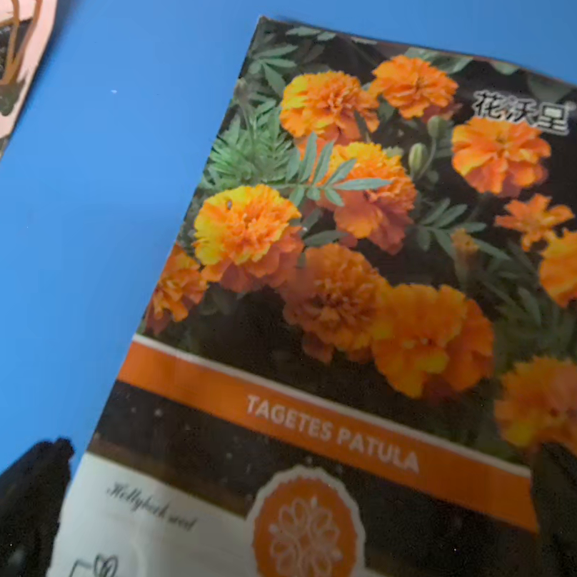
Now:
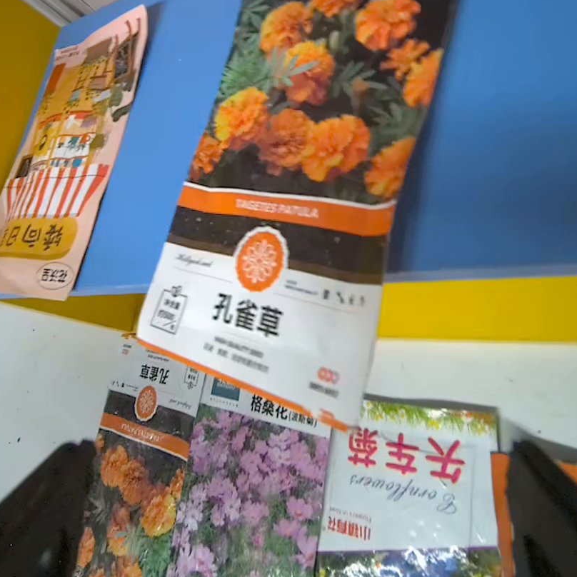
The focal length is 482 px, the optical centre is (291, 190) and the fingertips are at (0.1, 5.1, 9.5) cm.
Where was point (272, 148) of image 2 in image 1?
[309, 306]
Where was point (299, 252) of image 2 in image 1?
[386, 537]
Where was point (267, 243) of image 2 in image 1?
[320, 506]
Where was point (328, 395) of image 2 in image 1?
out of view
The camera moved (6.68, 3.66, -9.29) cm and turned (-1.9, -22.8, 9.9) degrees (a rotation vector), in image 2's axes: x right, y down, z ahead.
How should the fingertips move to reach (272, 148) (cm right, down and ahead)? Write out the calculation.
Match in image 1: (309, 306)
Lens distortion: small
Corrected for the turn = (309, 306) rotated by (1.9, 22.8, -9.9) degrees = (535, 278)
Shift in x = 535 − 272 = 263 px
Pixels from centre = 535 − 291 = 244 px
Depth = (focal length × move right − pixels from centre × move ahead) ÷ shift = (482 × 6.68 − 244 × (-9.29)) ÷ 263 = (3219.76 − (-2266.76)) ÷ 263 = 5486.52 ÷ 263 = 20.9 cm
Right of the camera = (x − centre x) × depth ÷ focal length = (272 − 291) × 20.9 ÷ 482 = -0.8 cm
Down from the camera = (y − centre y) × depth ÷ focal length = (148 − 190) × 20.9 ÷ 482 = -1.8 cm
From the fingertips = (right, down, depth) − fingertips = (-0.8, -1.8, 20.9) − (0.1, 5.1, 9.5) = (-0.9, -6.9, 11.4) cm
Between the fingers? no
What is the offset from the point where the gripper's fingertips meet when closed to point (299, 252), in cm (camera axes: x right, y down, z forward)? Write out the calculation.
Match in image 1: (386, 537)
Lens distortion: small
Corrected for the turn = (386, 537) rotated by (1.9, 22.8, -9.9) degrees = (683, 539)
Shift in x = 683 − 299 = 384 px
Pixels from centre = 683 − 291 = 392 px
Depth = (focal length × move right − pixels from centre × move ahead) ÷ shift = (482 × 6.68 − 392 × (-9.29)) ÷ 384 = (3219.76 − (-3641.68)) ÷ 384 = 6861.44 ÷ 384 = 17.9 cm
Right of the camera ≈ 0.3 cm
Down from the camera ≈ 2.1 cm
From the fingertips = (right, down, depth) − fingertips = (0.3, 2.1, 17.9) − (0.1, 5.1, 9.5) = (0.2, -3.0, 8.4) cm
Between the fingers? no
